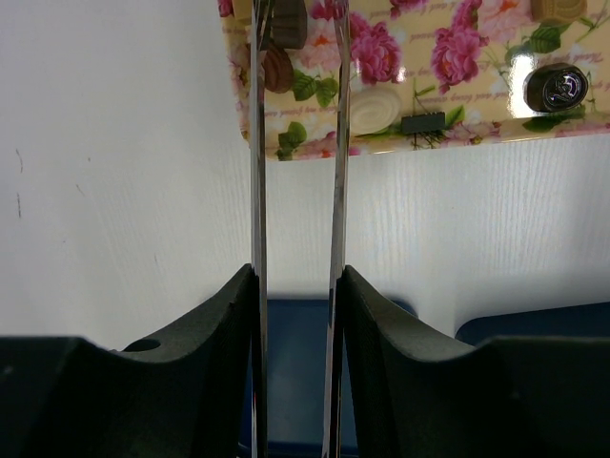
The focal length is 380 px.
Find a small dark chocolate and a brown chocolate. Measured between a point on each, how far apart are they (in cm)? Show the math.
Small dark chocolate: pixel (433, 121), depth ≈ 23.2 cm
Brown chocolate: pixel (276, 64), depth ≈ 22.9 cm
Offset in the image plane ≈ 10.3 cm
Depth offset = 23.2 - 22.9 = 0.3 cm
Total distance = sqrt(offset in the image plane^2 + depth offset^2) = sqrt(10.3^2 + 0.3^2) = 10.3 cm
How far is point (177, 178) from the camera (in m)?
0.28
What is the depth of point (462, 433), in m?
0.04
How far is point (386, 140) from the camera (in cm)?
24.0
